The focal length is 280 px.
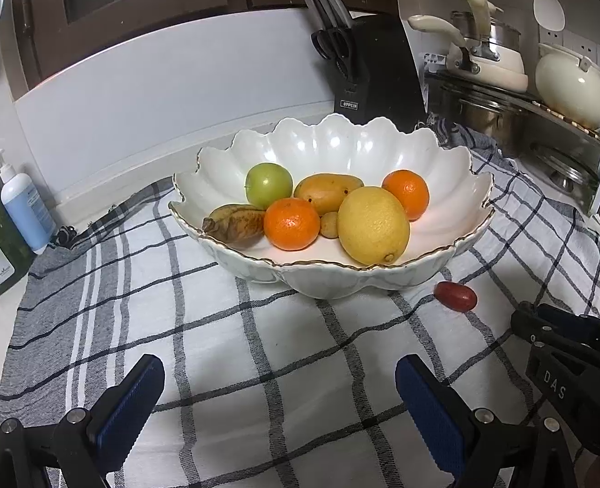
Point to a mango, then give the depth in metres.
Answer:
(327, 191), 0.249 metres

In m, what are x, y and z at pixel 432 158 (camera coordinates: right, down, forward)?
(0.149, -0.098, 0.280)

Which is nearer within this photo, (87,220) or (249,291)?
(249,291)

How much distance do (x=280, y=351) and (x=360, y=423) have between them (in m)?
0.070

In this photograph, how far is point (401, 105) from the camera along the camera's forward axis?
40.9cm

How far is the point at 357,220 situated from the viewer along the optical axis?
0.190 m

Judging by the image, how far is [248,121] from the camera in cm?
43.8

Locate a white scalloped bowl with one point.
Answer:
[458, 248]

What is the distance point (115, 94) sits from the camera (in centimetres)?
31.1

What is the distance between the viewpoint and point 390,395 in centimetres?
14.0

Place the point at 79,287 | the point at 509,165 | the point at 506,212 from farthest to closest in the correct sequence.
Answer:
the point at 509,165
the point at 506,212
the point at 79,287

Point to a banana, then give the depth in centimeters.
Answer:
[234, 225], 19.1 centimeters

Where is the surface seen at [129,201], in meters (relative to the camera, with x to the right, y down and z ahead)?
(-0.232, -0.065, 0.332)

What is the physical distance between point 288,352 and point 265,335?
0.021 meters

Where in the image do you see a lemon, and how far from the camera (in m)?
(373, 225), 0.184 m

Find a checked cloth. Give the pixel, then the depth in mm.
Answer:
(236, 377), 158 mm

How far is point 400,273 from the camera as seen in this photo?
0.141 metres

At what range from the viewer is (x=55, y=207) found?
1.090 feet

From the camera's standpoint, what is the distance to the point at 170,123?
1.255 feet

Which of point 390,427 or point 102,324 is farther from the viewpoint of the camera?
point 102,324

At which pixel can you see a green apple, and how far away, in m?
[269, 185], 0.260 m

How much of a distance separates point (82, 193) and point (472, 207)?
515 millimetres

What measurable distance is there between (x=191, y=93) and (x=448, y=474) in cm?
51.7
